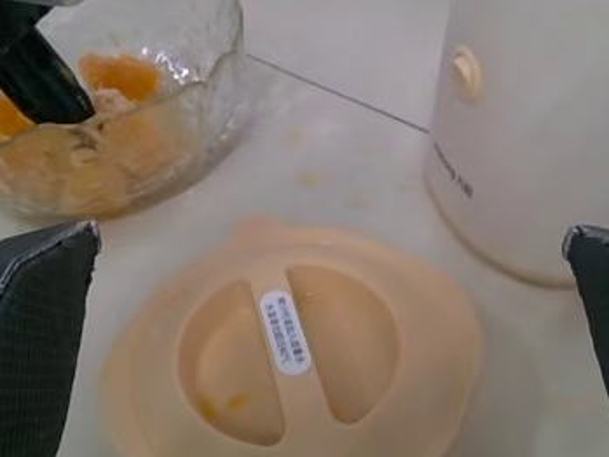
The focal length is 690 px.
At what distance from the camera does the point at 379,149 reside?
37.5cm

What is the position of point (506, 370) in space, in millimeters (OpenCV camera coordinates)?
(76, 53, 265)

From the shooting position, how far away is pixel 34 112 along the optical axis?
0.340 metres

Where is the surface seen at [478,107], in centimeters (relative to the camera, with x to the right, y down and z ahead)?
(6.8, -4.7, 26.9)

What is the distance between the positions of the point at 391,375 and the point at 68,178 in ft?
0.562

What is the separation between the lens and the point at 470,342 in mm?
250

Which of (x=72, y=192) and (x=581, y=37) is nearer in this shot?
(x=581, y=37)

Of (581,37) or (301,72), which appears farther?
(301,72)

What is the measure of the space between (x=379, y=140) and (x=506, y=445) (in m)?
0.188

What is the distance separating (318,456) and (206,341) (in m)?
0.070

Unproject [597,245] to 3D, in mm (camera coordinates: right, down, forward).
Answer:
(39, 2, 93)

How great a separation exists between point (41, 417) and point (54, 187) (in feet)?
0.840

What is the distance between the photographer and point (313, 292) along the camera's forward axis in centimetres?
27.7

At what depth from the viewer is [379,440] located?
0.224 meters

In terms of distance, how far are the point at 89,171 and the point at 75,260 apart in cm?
23.3

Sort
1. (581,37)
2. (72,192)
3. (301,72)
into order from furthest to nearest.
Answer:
(301,72) → (72,192) → (581,37)

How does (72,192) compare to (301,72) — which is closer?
(72,192)

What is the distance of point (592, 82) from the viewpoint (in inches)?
9.14

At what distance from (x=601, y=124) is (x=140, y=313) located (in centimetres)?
18.5

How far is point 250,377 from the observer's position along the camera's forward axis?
257mm

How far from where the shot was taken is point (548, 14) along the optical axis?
8.99 inches

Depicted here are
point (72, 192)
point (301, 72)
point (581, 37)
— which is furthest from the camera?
point (301, 72)

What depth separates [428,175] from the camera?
342mm
